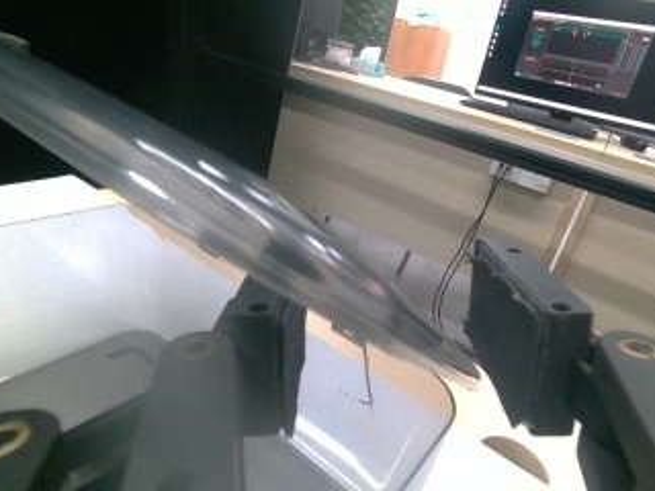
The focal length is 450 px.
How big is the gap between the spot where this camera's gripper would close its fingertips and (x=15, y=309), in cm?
24.4

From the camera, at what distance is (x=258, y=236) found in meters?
0.07

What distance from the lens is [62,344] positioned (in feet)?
0.96

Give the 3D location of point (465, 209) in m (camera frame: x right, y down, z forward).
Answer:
(0.430, -0.111, 1.361)

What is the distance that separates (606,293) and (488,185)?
456mm

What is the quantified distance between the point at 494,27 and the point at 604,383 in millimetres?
1728

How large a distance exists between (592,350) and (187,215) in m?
0.07

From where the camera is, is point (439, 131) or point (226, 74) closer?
point (439, 131)

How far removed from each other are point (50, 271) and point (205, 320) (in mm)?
93

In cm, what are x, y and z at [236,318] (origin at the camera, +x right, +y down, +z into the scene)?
(-1.5, 1.2, 7.5)

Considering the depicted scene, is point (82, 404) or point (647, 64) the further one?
point (647, 64)

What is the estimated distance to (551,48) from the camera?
1.42 m

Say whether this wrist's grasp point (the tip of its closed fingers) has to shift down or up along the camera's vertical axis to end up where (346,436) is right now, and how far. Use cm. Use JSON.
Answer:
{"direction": "down", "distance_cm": 10.0}

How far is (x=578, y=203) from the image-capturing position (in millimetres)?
1190

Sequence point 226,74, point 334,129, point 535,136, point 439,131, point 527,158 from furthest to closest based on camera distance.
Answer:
point 334,129
point 226,74
point 535,136
point 439,131
point 527,158

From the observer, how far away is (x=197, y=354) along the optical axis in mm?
67

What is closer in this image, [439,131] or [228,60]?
[439,131]

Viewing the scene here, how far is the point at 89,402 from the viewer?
265 millimetres

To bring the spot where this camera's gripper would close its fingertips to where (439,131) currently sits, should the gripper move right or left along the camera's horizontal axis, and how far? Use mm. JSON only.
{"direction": "right", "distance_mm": 239}

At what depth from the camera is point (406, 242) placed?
1.53m

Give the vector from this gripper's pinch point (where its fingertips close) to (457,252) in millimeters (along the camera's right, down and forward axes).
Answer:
(407, 17, 1307)

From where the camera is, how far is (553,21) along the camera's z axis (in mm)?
1393

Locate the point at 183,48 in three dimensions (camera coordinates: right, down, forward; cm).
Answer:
(-42.1, -58.0, 131.9)

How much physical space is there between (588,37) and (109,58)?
1402 mm

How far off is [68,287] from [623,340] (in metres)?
0.29

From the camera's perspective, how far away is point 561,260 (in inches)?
49.74

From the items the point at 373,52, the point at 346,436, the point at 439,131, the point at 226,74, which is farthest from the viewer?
the point at 373,52
